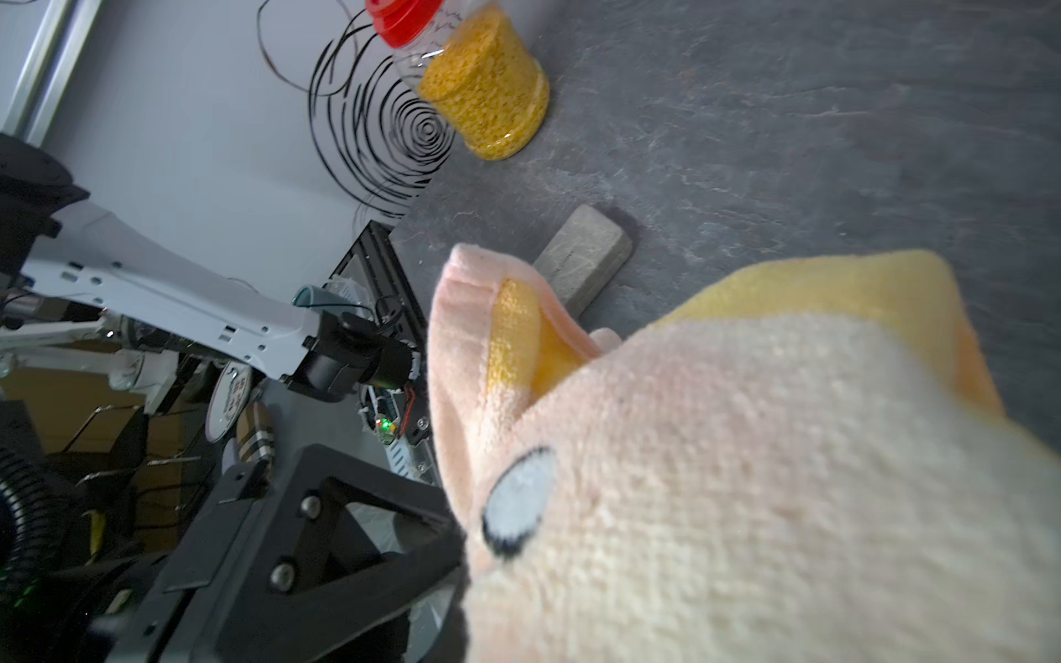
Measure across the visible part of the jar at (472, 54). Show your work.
Physical span ~ 13.3 cm
Edge pixels: (416, 92), (514, 28)
Span in the image = sqrt((514 - 416)**2 + (92 - 28)**2) = 117 px
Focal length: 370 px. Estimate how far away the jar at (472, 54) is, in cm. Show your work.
Depth = focal length * physical span / span in the image = 370 * 13.3 / 117 = 42.1 cm
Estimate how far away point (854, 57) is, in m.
0.308
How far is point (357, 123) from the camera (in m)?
0.581
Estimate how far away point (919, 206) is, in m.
0.261
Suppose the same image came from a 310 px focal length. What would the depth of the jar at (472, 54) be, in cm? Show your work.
Depth = focal length * physical span / span in the image = 310 * 13.3 / 117 = 35.2 cm
